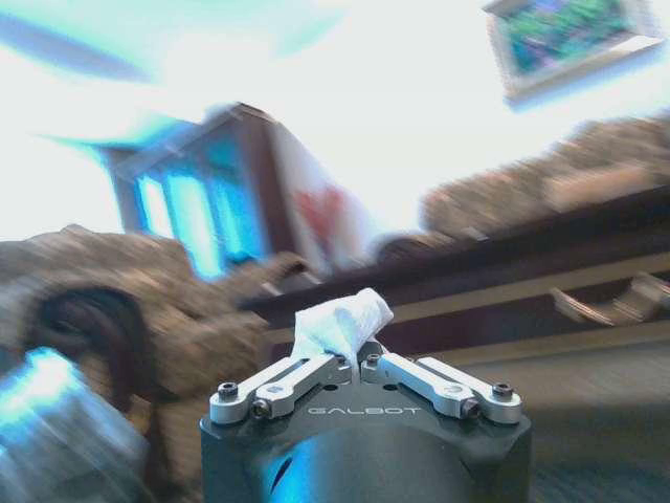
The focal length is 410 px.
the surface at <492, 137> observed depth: 2.29 meters.
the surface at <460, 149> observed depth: 2.39 meters.
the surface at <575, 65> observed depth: 2.04 meters.
